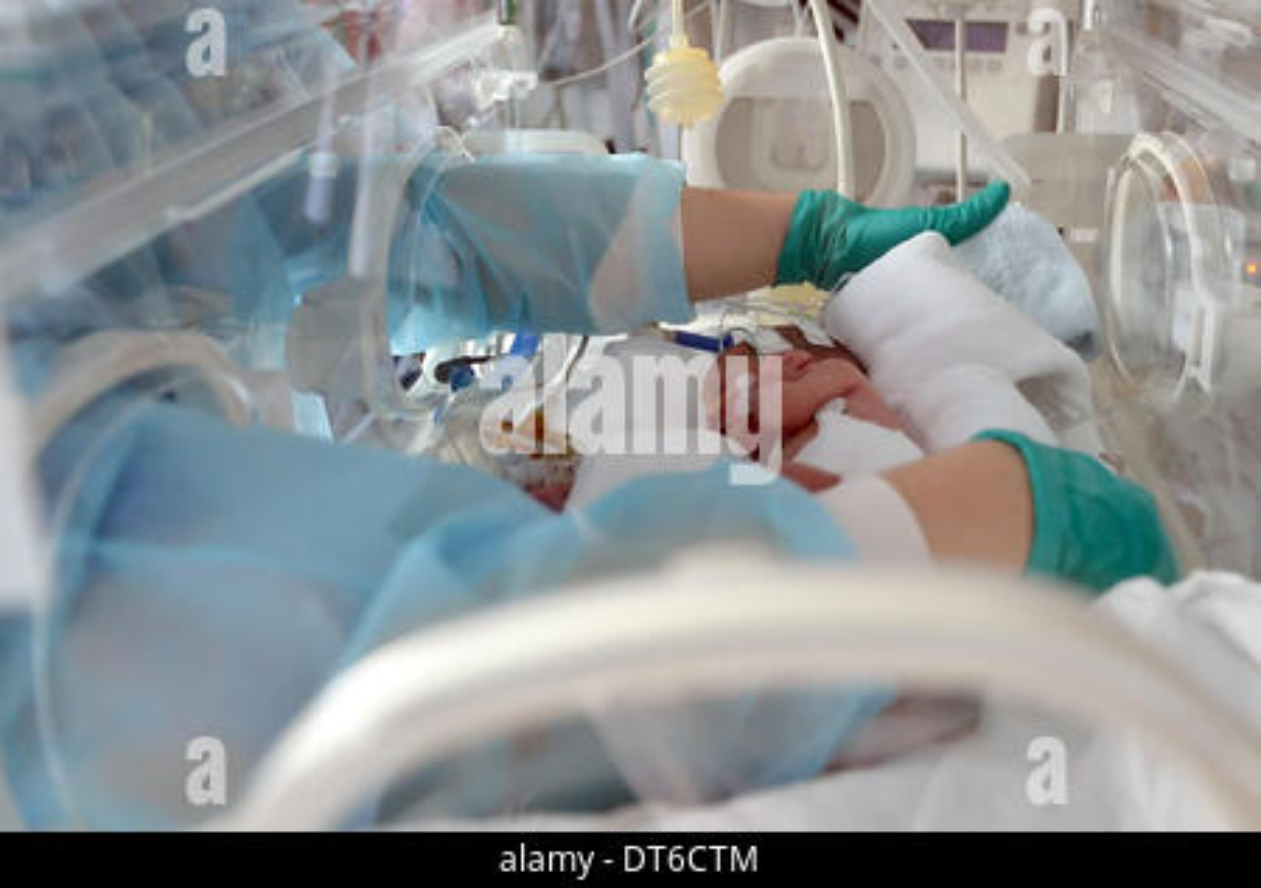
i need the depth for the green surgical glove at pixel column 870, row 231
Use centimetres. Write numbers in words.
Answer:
one hundred twenty-eight centimetres
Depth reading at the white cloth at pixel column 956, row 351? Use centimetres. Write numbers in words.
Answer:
one hundred fifteen centimetres
